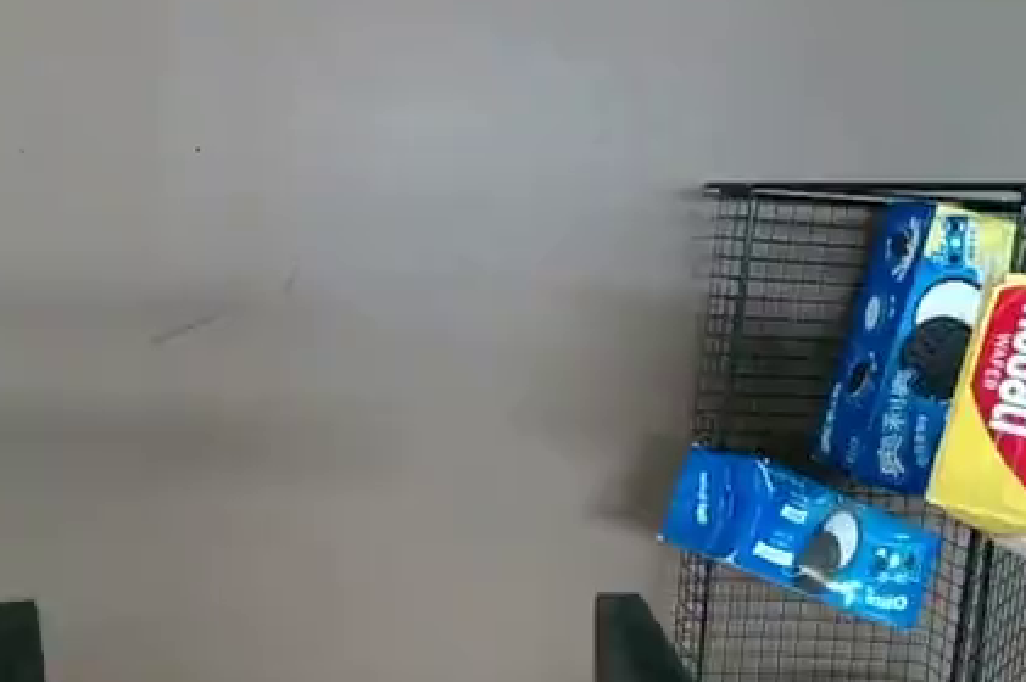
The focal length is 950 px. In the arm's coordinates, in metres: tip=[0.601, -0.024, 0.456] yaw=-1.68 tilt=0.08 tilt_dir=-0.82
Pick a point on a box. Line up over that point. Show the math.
Box: at (746, 512)
Spot straight below the gripper: (331, 321)
Error right in the picture ≈ 0.219 m
Error up in the picture ≈ -0.093 m
Picture right, in the arm's axes = (cos(yaw), sin(yaw)) = (cos(-1.68), sin(-1.68)) = (-0.109, -0.994)
Picture up, in the arm's axes = (-sin(yaw), cos(yaw)) = (0.994, -0.109)
Move = error right × picture right + error up × picture up = 0.219 × (-0.109, -0.994) + (-0.093) × (0.994, -0.109) = (-0.116, -0.208) m
Goal = tip + move = (0.601, -0.024) + (-0.116, -0.208) = (0.485, -0.232) m
Length of the move = √((-0.116)² + (-0.208)²) = 0.238 m
Already lined up (within 0.02 m)? 0.238 ≥ 0.02, so no
